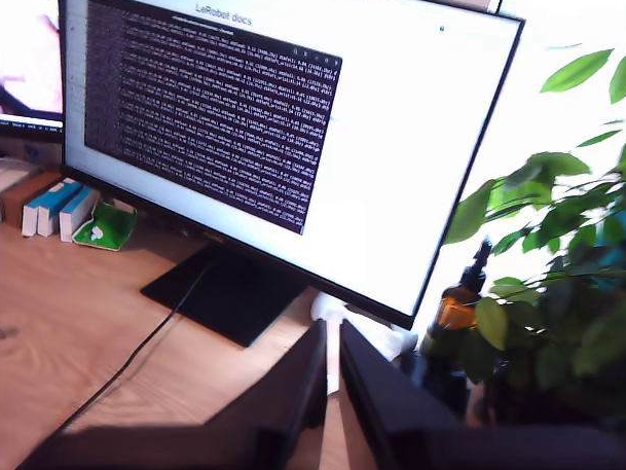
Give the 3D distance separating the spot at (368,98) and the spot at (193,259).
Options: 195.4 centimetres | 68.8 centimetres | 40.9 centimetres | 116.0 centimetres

40.9 centimetres

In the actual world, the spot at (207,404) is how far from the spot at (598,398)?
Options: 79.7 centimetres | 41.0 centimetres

41.0 centimetres

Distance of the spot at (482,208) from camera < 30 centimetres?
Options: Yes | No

No

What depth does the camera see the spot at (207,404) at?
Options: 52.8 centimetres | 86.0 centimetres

52.8 centimetres

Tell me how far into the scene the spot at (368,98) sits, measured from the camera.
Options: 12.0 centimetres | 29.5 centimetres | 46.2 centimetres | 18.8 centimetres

46.2 centimetres

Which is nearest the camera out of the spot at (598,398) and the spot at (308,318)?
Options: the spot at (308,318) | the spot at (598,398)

the spot at (598,398)

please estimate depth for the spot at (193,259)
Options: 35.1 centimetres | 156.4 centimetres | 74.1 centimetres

74.1 centimetres

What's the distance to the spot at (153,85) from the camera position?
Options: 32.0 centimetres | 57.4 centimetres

57.4 centimetres

